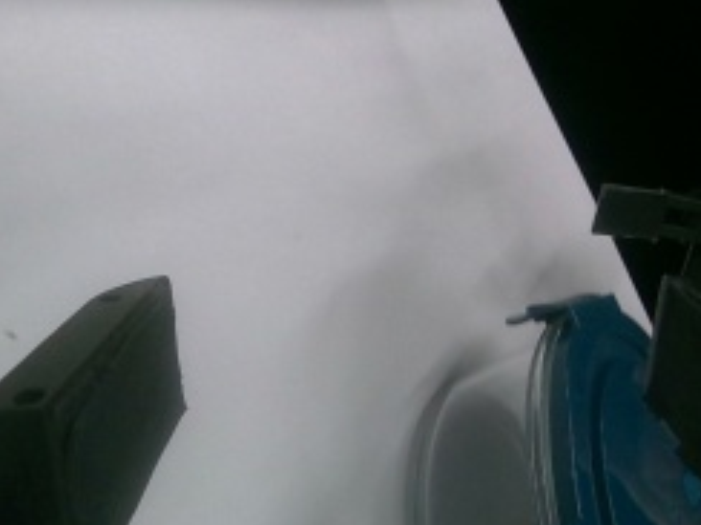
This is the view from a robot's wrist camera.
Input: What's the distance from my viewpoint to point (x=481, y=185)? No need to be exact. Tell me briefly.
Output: Approximately 35cm.
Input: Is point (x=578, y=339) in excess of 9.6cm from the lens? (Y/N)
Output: Y
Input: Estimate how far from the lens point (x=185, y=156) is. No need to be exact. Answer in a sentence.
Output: The depth is 19cm.
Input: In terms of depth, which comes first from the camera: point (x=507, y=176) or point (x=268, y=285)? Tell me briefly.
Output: Point (x=268, y=285), it seems.
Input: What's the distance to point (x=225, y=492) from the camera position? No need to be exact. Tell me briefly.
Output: Close to 16cm.
